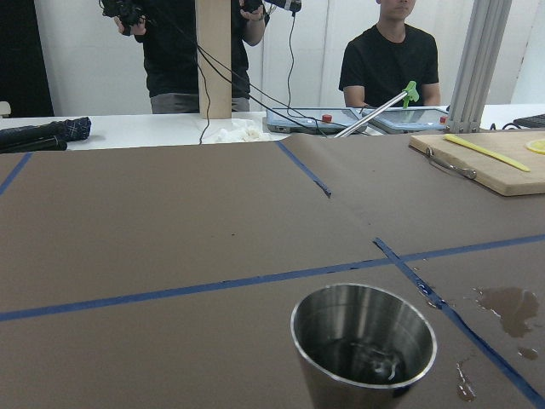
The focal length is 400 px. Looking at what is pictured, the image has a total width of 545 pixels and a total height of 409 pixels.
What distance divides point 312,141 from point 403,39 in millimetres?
1316

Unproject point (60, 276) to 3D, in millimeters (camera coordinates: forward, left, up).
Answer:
(341, 183, -60)

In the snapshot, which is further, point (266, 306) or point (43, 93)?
point (43, 93)

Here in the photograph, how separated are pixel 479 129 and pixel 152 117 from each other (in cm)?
93.6

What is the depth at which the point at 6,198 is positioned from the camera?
1.550ft

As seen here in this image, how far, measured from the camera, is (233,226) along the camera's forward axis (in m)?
0.433

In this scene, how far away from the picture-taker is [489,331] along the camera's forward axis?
0.300 metres

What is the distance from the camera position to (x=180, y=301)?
31.8 cm

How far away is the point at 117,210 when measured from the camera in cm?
45.6

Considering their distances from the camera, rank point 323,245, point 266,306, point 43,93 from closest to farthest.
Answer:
1. point 266,306
2. point 323,245
3. point 43,93

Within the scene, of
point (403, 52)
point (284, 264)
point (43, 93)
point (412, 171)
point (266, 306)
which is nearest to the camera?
point (266, 306)

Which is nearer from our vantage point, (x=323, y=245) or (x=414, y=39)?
(x=323, y=245)

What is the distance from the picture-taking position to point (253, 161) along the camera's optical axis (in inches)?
24.48

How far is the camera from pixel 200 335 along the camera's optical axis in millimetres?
286

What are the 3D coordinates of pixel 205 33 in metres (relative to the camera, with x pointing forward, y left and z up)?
(1.168, 0.199, 0.511)

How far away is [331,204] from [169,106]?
3.744 ft

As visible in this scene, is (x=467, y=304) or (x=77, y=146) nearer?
(x=467, y=304)

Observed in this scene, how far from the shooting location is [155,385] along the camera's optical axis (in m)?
0.247

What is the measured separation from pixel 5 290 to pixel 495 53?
0.846 meters

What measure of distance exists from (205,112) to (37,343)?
1.062m

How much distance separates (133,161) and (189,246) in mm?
270

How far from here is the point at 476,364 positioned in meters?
0.271

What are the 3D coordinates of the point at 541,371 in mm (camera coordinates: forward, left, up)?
(267, -182, -112)
